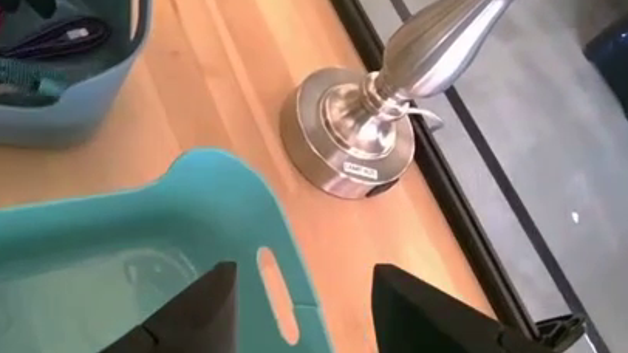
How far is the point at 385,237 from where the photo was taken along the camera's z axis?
0.478 meters

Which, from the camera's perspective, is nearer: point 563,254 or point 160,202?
point 160,202

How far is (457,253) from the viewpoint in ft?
1.674

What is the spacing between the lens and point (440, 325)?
77 millimetres

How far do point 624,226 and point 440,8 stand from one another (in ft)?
7.646

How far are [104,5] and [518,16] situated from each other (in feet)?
8.631

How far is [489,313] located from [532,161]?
1.863 m

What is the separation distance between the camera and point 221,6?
0.510m

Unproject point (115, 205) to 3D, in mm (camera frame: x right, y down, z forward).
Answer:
(-124, 18, 300)

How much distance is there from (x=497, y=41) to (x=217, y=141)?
2.314 meters

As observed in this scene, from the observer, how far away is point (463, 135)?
2.091 meters

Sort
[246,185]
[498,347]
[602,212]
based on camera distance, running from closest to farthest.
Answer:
[498,347], [246,185], [602,212]

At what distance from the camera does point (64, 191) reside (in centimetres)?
35.2

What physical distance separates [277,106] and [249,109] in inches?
1.23

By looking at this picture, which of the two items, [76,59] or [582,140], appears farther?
[582,140]

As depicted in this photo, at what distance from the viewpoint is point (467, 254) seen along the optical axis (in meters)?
0.512

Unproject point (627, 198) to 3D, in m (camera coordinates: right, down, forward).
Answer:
(1.398, 0.105, 2.399)

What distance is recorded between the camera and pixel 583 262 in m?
2.081

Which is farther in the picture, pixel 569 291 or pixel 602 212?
pixel 602 212

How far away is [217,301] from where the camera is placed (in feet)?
0.267

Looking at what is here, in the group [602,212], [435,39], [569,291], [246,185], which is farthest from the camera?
[602,212]

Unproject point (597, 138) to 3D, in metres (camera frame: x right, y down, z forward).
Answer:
(1.318, -0.173, 2.498)

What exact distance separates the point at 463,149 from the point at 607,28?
133.7cm
